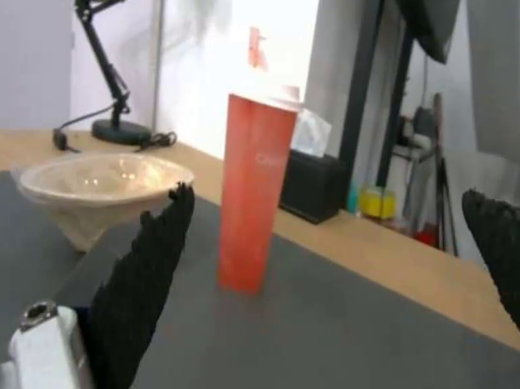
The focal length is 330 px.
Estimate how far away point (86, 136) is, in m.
0.85
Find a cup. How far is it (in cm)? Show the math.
Pixel: (263, 109)
Endpoints: (223, 175), (281, 187)
Span in pixels = sqrt((281 - 223)^2 + (187 - 175)^2) = 59 px
Real span ≈ 6.6 cm
Distance from the camera = focal length * real span / span in pixels = 330 * 6.6 / 59 = 36.9 cm
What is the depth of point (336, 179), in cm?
71.9
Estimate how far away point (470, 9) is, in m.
1.68
